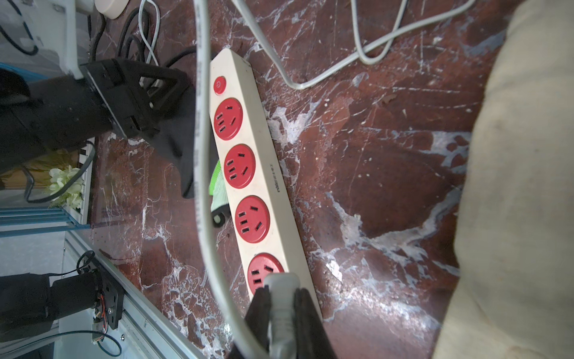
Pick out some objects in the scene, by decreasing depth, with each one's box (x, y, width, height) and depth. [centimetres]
white power strip: [64, 137, 32, 87]; 46.5 cm
white flower: [48, 165, 35, 43]; 45.5 cm
green and black object: [209, 161, 22, 67]; 21.0 cm
white power strip: [210, 49, 111, 267]; 16.0 cm
white cable: [351, 0, 57, 65]; 14.4 cm

